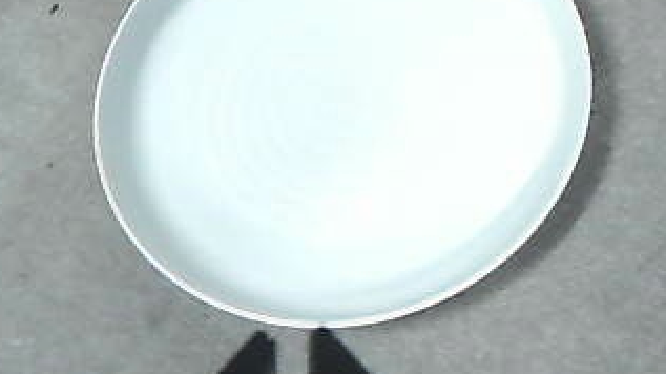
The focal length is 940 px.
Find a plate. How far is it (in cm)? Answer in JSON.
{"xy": [343, 99], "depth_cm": 36.5}
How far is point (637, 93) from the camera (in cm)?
34.5
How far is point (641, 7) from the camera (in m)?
0.36
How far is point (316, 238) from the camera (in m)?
0.34
